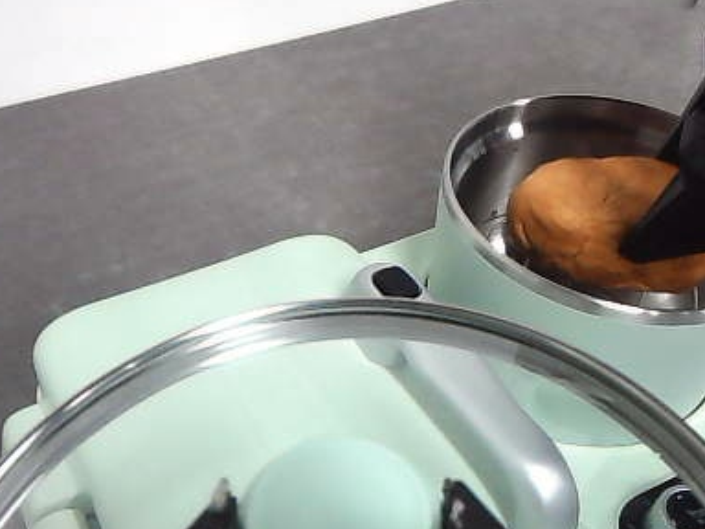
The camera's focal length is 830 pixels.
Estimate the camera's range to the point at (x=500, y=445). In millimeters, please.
304 mm

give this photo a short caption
glass lid held near a mint green pot

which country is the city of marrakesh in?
morocco

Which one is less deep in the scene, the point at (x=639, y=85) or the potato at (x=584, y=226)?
the potato at (x=584, y=226)

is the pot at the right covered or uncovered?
it's uncovered, with its open top showing what's inside.

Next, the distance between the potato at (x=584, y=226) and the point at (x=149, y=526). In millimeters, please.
224 mm

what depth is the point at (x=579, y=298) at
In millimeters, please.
339 mm

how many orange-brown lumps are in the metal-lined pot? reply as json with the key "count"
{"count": 1}

